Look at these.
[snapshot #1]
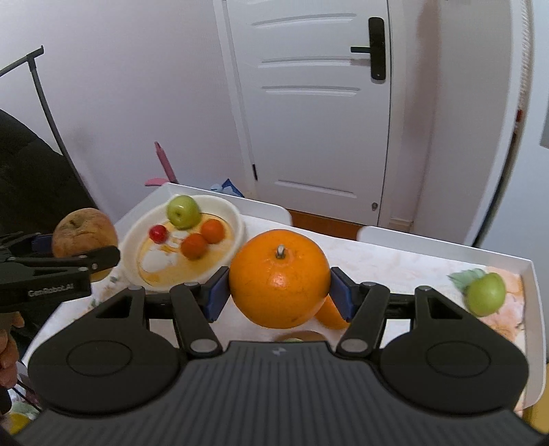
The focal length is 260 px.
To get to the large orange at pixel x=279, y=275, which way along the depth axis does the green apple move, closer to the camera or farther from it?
Closer.

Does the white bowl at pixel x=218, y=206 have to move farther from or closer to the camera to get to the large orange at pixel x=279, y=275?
Closer.

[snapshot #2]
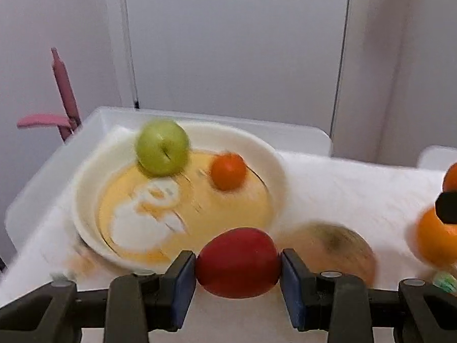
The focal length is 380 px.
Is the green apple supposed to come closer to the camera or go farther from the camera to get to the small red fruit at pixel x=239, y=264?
Closer.

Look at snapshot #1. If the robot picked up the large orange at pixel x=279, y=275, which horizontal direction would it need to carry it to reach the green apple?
Left.

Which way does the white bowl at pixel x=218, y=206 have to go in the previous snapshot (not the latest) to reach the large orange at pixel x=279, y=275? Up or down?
Down.

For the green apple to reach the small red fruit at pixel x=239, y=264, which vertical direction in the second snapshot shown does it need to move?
Down.

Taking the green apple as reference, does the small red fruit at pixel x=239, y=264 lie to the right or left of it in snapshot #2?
Right.

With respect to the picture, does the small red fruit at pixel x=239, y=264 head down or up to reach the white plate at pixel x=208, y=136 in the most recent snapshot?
Up.

